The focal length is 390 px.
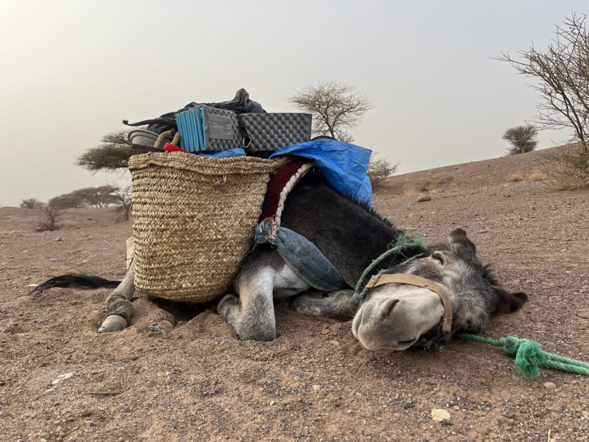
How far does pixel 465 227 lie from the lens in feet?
19.7

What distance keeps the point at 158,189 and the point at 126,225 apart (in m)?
12.4

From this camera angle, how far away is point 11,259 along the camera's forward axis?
610 centimetres

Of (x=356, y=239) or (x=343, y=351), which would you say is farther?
(x=356, y=239)

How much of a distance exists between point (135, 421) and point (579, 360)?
1.96 metres

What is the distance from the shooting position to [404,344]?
1.66 metres

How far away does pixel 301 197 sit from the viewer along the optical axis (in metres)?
2.95

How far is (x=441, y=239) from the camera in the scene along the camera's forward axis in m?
5.30

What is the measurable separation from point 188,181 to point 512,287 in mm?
2586

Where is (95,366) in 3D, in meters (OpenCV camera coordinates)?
(-0.99, 0.73, 1.94)

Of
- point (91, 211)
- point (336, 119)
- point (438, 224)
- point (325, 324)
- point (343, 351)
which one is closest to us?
point (343, 351)

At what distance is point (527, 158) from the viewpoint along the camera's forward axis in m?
18.8

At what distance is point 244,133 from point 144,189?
100 centimetres

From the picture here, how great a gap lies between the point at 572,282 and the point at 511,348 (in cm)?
158

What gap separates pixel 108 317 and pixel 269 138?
6.04ft

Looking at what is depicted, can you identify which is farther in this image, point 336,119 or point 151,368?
point 336,119

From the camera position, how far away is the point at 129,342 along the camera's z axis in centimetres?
226

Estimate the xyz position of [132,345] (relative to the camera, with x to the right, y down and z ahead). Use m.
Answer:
(-0.92, 0.71, 2.21)

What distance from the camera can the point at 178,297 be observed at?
2.66m

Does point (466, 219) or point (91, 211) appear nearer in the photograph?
point (466, 219)

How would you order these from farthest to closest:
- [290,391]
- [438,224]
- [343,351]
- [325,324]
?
[438,224], [325,324], [343,351], [290,391]

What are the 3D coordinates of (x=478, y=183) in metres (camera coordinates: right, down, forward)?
(7.13, -1.44, 15.09)

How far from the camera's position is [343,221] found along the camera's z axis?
272 centimetres
